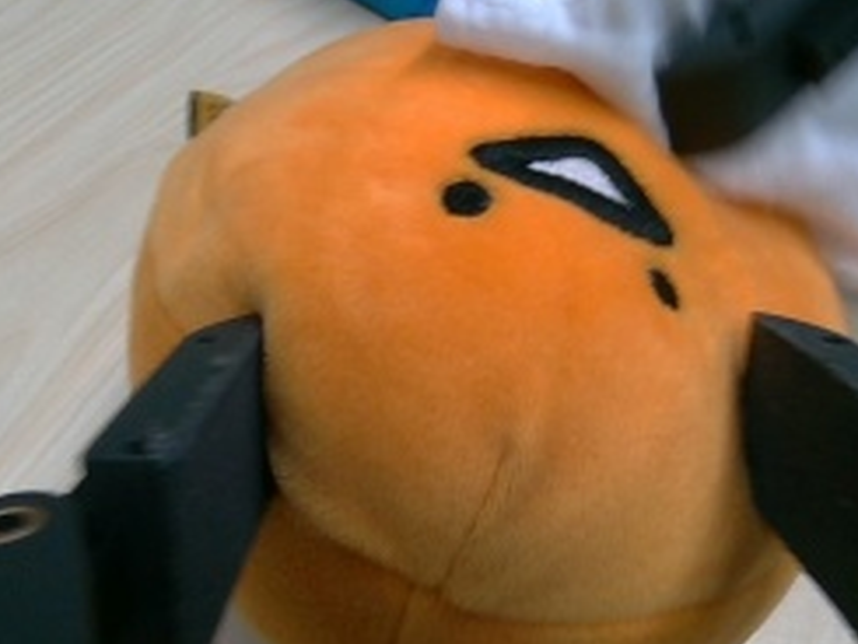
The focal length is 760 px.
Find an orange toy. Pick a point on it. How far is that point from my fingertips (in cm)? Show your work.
Where the fingertips would meet: at (510, 359), depth ~ 11.2 cm
Orange toy: at (520, 561), depth ~ 7.9 cm
Ahead = object depth - fingertip depth = 7.9 - 11.2 = -3.3 cm
Right of the fingertips ~ -0.2 cm
Down from the fingertips ~ 1.9 cm
Total distance = sqrt(ahead**2 + right**2 + down**2) = sqrt((-3.3)**2 + (-0.2)**2 + 1.9**2) = 3.8 cm
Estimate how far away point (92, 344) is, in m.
0.193
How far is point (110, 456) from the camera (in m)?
0.063
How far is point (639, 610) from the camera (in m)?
0.089
